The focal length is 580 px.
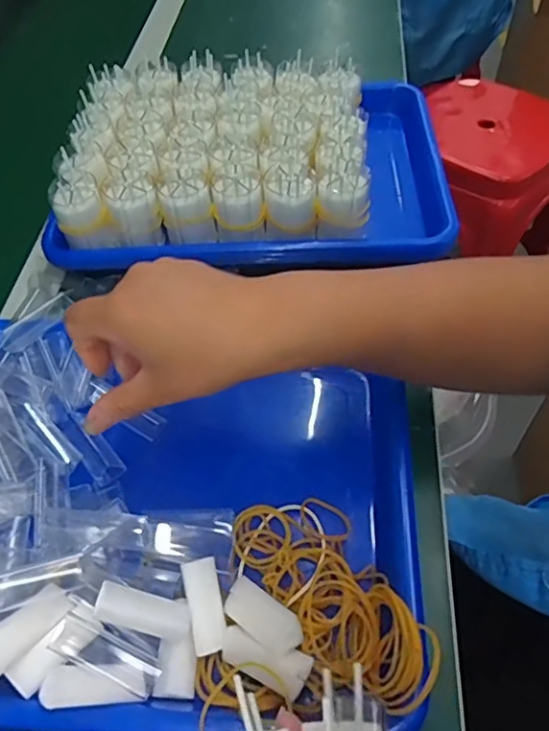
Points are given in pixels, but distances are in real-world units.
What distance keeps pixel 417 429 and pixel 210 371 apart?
16.1cm

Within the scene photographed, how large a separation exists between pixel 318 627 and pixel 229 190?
0.990 ft

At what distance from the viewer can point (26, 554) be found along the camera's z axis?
31.3cm

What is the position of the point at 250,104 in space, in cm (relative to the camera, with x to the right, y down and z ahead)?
(-2.0, -22.6, 50.0)

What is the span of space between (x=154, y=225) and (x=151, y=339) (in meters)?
0.200

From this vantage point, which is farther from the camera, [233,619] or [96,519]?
[96,519]

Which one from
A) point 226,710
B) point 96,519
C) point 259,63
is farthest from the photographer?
point 259,63

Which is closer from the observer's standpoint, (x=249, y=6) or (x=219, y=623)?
(x=219, y=623)

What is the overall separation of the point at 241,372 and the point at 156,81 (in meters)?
0.355

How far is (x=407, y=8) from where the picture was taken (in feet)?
4.902

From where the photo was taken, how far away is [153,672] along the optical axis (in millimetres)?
288

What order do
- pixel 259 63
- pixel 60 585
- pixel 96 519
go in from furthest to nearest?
pixel 259 63, pixel 96 519, pixel 60 585

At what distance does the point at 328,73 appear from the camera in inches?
20.57

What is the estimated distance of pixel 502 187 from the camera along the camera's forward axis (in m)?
0.983

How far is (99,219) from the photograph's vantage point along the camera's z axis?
45.0cm

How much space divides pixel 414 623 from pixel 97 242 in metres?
0.357

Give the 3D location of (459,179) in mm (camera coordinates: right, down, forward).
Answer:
(315, -317, 989)

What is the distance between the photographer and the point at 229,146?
0.460 metres

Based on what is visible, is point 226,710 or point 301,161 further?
point 301,161

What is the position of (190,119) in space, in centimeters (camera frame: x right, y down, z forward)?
(-7.0, -20.6, 48.6)

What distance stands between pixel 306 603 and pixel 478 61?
75.00 inches

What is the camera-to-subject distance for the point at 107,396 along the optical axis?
12.43 inches

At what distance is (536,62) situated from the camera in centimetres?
130.4
